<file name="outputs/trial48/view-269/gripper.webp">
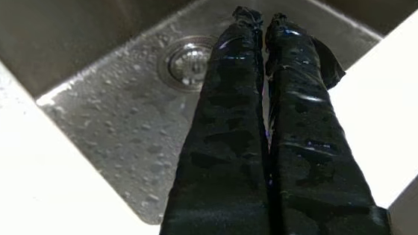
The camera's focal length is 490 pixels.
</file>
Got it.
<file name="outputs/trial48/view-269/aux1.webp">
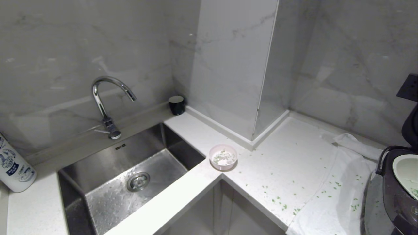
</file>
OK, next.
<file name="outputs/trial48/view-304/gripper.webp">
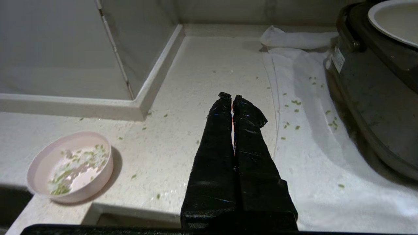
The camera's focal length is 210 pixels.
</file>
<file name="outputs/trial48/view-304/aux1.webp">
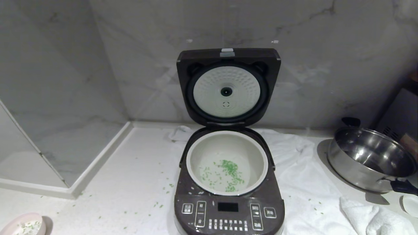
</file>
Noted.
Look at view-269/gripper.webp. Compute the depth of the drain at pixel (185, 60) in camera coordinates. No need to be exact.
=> roughly 73cm
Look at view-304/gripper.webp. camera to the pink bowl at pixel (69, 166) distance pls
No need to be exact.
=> roughly 34cm
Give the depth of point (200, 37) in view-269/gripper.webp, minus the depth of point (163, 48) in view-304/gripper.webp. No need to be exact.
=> 19cm
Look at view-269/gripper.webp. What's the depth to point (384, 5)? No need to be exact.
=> roughly 70cm
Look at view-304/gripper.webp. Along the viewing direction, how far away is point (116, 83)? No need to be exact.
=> roughly 40cm
